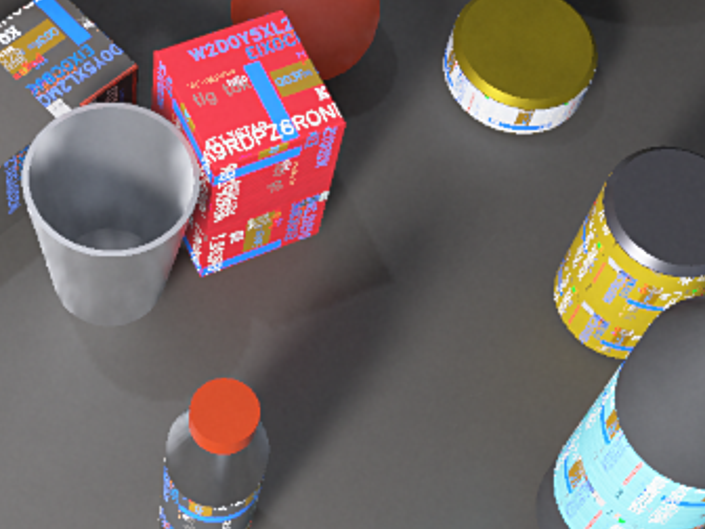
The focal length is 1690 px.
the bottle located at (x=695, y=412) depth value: 27.3 inches
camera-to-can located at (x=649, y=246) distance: 32.8 inches
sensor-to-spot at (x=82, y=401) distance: 34.4 inches
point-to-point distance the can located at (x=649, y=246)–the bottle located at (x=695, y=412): 6.1 inches
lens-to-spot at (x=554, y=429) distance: 35.5 inches
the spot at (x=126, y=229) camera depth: 36.0 inches
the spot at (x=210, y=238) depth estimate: 34.5 inches
